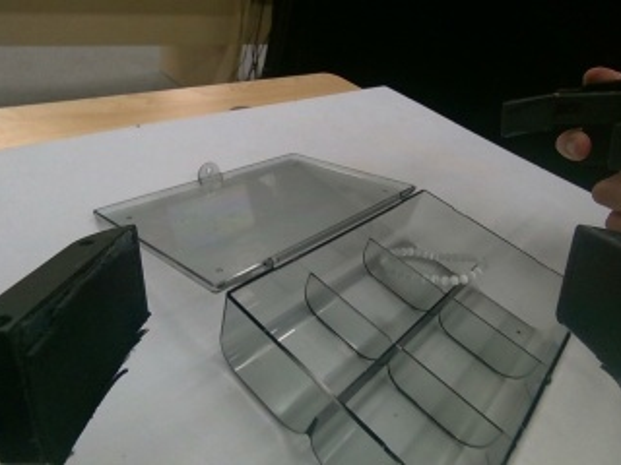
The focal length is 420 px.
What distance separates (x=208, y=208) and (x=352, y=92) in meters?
0.35

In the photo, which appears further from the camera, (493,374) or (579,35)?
(579,35)

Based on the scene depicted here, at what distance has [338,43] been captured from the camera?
128.8 cm

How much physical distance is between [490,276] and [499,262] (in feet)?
0.04

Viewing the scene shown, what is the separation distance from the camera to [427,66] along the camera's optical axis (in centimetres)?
109.2

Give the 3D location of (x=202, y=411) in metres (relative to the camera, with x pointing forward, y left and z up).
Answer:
(0.184, 0.047, -0.079)

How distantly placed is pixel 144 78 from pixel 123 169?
1846 millimetres

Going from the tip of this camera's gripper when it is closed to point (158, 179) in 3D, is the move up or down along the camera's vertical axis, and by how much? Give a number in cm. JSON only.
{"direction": "up", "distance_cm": 4.6}

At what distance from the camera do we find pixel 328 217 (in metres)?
0.31

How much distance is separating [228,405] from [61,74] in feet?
6.06

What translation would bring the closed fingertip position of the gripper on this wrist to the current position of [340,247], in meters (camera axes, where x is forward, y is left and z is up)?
(0.133, -0.008, -0.002)

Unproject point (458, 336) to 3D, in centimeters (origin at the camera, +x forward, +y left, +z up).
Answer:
(25.8, -9.1, -6.3)

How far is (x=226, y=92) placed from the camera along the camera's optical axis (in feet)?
1.70

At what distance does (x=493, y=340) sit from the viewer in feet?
0.86

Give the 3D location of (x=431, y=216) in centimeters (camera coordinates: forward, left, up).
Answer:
(30.3, -8.7, 1.2)

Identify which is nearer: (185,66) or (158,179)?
(158,179)

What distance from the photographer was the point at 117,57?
1776 millimetres

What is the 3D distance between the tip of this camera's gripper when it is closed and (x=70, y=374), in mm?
69

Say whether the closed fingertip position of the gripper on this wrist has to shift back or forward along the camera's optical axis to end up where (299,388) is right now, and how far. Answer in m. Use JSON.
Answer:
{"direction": "forward", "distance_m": 0.055}

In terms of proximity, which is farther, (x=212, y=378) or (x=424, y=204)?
(x=424, y=204)

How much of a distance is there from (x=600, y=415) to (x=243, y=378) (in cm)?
20.4

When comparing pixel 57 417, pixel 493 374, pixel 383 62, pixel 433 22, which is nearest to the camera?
pixel 57 417

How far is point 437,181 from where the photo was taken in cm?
42.3

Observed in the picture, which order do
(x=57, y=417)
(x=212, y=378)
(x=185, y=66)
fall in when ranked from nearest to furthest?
(x=57, y=417) → (x=212, y=378) → (x=185, y=66)

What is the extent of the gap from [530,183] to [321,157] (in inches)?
9.83

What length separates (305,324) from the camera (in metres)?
0.24

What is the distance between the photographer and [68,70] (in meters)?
1.62
